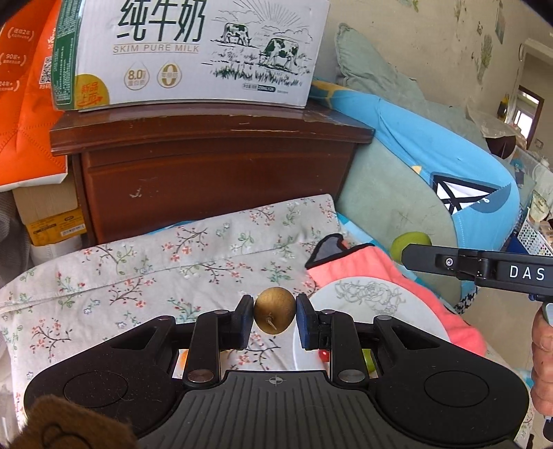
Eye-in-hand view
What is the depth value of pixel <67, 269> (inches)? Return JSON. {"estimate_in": 9.0}
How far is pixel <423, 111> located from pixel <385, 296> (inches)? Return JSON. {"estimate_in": 36.1}
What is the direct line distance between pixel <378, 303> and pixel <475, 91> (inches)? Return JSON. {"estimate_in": 80.4}
